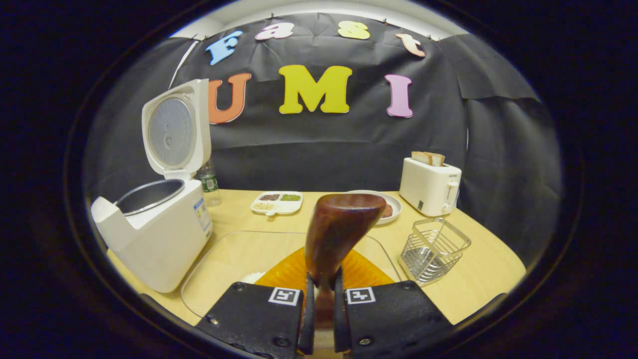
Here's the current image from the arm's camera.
Is it the white toaster @ <430, 187> or the wooden spoon @ <335, 235> that's closer to the camera?
wooden spoon

Is it the case that the spot at <242, 107> is closer to the camera than the spot at <317, 231>? (Y/N)
N

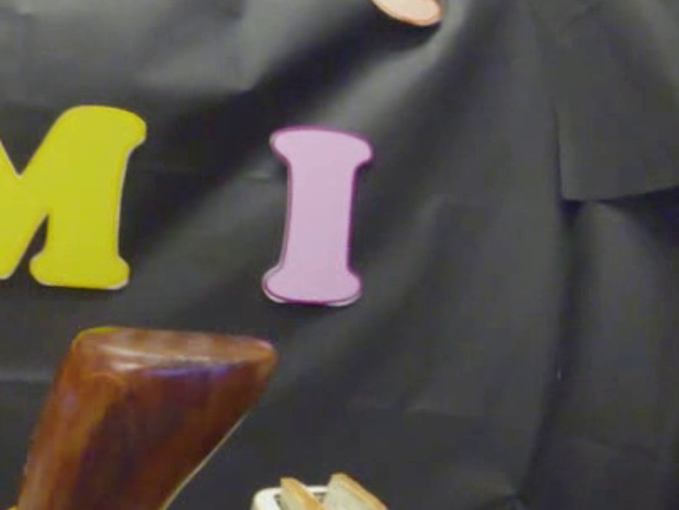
Is it the spot at <15, 384> or the spot at <449, 372> that's closer to the camera?
spot at <15, 384>

Is it the case that the spot at <446, 350> is closer to the camera than the spot at <172, 76>? (Y/N)
N

